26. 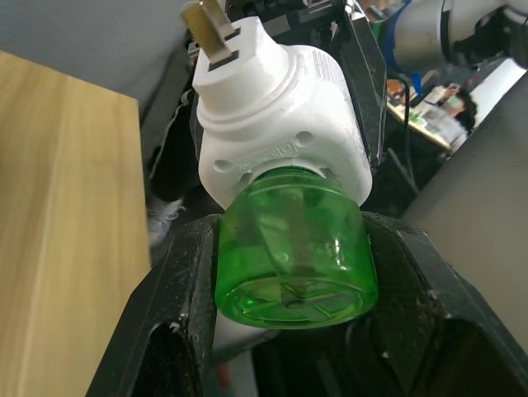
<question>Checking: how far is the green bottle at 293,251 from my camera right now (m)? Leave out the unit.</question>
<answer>0.073</answer>
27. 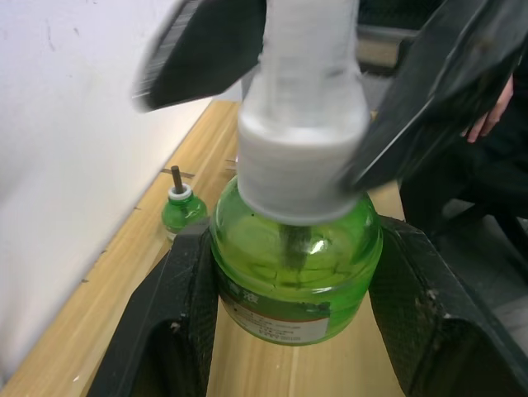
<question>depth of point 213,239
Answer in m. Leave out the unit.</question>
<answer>0.076</answer>
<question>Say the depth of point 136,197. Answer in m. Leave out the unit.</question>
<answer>0.367</answer>
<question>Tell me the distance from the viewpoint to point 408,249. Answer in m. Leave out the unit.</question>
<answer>0.069</answer>
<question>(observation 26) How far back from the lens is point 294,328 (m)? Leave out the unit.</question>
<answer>0.105</answer>
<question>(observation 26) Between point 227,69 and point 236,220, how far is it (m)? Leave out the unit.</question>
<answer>0.040</answer>
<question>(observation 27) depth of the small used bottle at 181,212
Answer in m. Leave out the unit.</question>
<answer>0.304</answer>
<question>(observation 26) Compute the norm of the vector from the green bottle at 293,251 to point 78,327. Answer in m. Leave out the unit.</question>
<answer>0.267</answer>
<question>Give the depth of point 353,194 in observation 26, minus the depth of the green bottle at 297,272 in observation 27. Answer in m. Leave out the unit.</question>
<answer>0.046</answer>
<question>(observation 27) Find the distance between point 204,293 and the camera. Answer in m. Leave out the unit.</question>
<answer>0.068</answer>
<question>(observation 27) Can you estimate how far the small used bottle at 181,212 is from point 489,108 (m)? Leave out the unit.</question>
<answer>0.269</answer>
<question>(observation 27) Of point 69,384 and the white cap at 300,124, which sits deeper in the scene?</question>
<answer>point 69,384</answer>
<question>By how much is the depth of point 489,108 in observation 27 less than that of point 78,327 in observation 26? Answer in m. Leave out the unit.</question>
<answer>0.195</answer>
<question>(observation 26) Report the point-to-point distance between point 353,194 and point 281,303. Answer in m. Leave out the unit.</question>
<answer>0.048</answer>
